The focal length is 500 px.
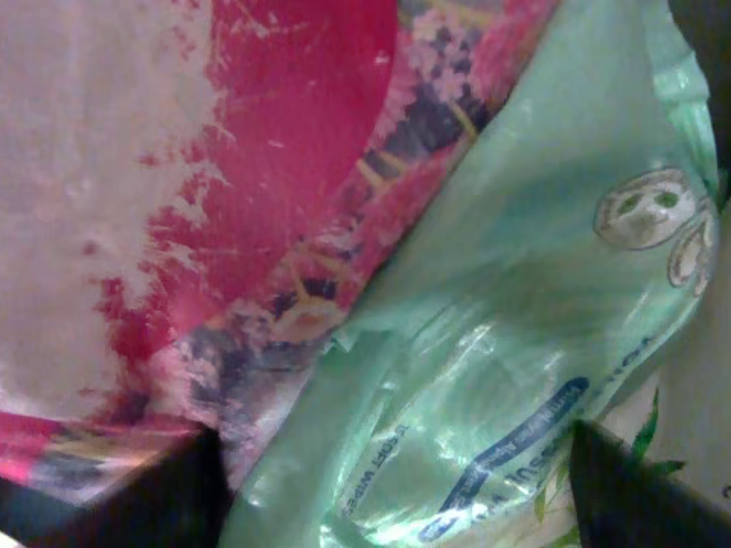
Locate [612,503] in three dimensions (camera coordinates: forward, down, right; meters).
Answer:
(0.070, 0.034, 0.037)

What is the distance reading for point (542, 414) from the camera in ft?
0.26

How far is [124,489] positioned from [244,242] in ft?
0.13

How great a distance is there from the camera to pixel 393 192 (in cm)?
6.1

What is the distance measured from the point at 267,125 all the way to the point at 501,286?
3.9cm

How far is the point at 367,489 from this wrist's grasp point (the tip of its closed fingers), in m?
0.01

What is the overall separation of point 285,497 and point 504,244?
0.179 feet

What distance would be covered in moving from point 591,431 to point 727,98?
0.07 m

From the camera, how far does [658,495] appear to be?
62 mm

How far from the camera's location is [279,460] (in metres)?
0.08

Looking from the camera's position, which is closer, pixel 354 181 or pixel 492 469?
pixel 354 181

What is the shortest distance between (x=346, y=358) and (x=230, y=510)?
39 mm

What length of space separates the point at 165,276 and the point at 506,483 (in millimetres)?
67

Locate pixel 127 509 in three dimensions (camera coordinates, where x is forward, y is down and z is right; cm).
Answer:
(6.5, 3.0, -3.1)

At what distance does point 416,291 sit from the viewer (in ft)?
0.23

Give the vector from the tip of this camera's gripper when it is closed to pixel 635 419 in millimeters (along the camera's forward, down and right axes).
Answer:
(1, -4, 49)

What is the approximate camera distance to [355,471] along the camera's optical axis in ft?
0.27

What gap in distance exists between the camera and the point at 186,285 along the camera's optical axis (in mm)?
66

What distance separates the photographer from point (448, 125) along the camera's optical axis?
0.06 meters

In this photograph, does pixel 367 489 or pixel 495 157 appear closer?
pixel 495 157

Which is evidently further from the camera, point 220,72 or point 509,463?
point 509,463

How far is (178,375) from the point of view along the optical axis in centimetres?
7.2

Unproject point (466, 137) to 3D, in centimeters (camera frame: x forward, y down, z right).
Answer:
(6.0, -1.7, 1.2)

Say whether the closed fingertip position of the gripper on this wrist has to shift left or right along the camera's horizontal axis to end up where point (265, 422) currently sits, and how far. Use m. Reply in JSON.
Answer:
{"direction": "left", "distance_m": 0.021}
